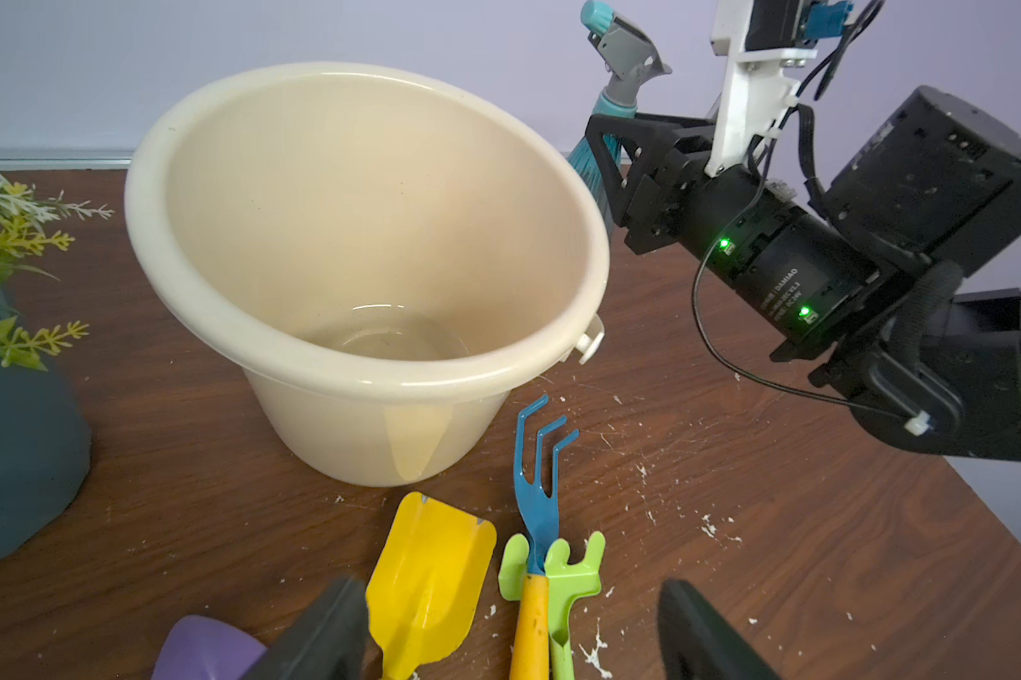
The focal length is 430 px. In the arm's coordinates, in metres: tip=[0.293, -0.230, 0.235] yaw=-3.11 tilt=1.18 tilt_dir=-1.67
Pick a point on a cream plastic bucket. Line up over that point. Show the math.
Cream plastic bucket: at (368, 235)
Where the gripper would land: (403, 665)
Offset right in the image: about -0.070 m
Offset up in the image: about 0.240 m
Image right, in the arm's axes = (cos(yaw), sin(yaw)) = (cos(-3.11), sin(-3.11)) = (-1.000, -0.032)
Image up, in the arm's axes = (-sin(yaw), cos(yaw)) = (0.032, -1.000)
Move = offset right * image right + offset up * image up = -0.070 * (-1.000, -0.032) + 0.240 * (0.032, -1.000) = (0.078, -0.238) m
New position = tip + move = (0.293, -0.230) + (0.078, -0.238) = (0.371, -0.468) m
Distance to move = sqrt(0.078^2 + (-0.238)^2) = 0.250 m
Lined up before the move (within 0.02 m)? 0.250 >= 0.02, so no
